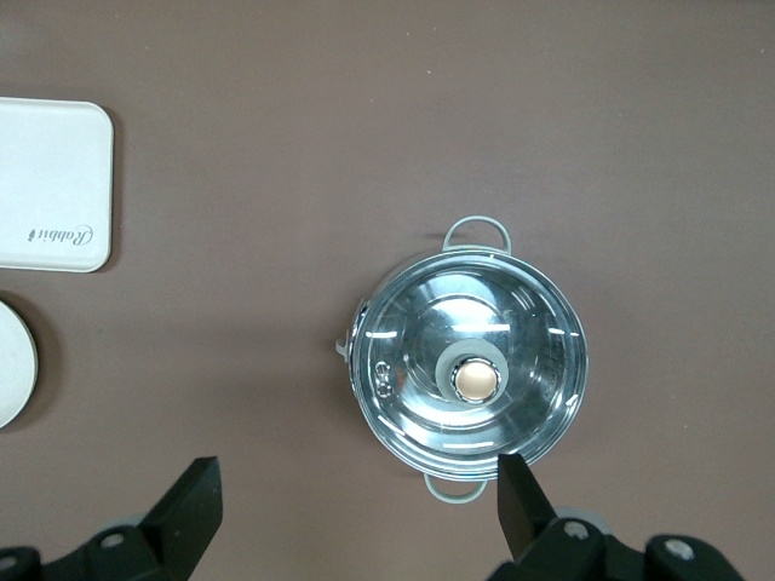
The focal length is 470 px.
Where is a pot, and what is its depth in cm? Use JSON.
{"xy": [471, 369], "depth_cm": 43.3}
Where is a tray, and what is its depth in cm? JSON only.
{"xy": [55, 184], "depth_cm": 61.2}
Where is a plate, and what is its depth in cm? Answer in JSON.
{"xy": [13, 364], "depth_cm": 62.1}
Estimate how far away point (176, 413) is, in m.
0.630
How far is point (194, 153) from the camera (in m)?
0.609
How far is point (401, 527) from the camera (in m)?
0.631
